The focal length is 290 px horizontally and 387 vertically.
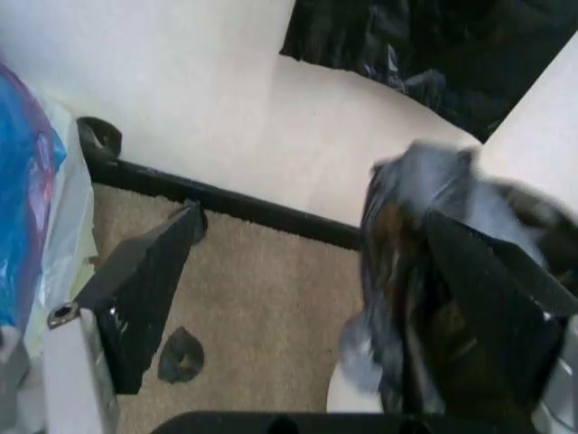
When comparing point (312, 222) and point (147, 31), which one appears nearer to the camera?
point (147, 31)

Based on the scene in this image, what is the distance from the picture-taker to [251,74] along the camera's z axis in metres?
0.394

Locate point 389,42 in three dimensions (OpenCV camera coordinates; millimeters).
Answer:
(118, -151, 332)

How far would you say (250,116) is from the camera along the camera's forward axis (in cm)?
43.6

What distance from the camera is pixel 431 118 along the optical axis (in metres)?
0.429

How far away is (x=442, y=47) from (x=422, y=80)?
0.036m

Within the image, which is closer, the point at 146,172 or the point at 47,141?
the point at 47,141

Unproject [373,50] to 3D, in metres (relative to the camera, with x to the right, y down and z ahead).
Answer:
(0.101, -0.147, 0.336)

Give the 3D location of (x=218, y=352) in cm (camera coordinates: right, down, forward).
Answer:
(-10.7, 15.5, 45.3)

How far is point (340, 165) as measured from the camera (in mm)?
493

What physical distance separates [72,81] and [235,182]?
257 millimetres

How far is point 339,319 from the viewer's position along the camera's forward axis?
1.826 ft

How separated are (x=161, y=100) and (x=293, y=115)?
0.192 m

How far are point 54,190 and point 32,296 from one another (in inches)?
3.75

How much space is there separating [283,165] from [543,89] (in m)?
0.387

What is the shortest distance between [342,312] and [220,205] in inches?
11.01

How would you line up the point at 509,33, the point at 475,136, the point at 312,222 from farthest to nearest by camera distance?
the point at 312,222 → the point at 475,136 → the point at 509,33

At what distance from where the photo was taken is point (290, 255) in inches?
22.62

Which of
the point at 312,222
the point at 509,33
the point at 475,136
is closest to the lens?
the point at 509,33

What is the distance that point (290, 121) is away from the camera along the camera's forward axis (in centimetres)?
44.1

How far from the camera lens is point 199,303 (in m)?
0.475

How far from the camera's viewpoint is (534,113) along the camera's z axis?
434 mm

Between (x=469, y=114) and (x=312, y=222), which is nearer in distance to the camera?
(x=469, y=114)
